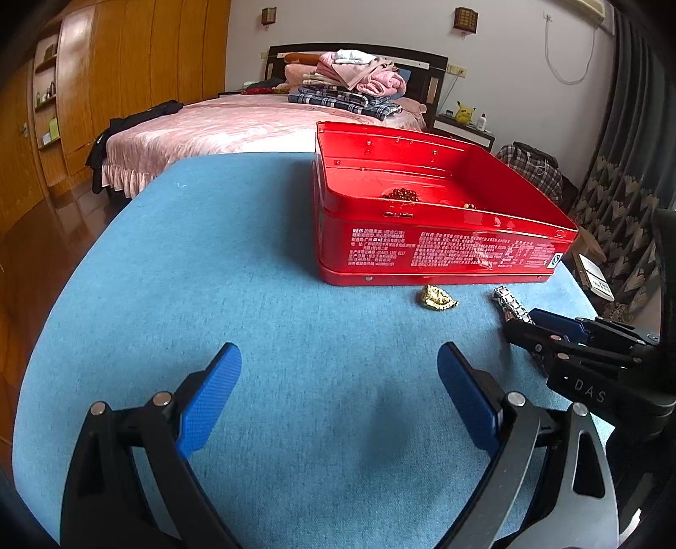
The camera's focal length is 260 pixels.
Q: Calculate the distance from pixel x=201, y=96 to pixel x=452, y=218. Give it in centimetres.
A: 370.6
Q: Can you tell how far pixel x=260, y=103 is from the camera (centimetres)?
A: 122.1
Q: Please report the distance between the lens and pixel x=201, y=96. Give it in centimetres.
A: 239.1
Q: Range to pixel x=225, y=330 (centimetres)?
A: 14.5
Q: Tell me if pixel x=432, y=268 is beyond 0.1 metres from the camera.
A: Yes
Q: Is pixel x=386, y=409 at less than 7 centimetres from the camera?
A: No
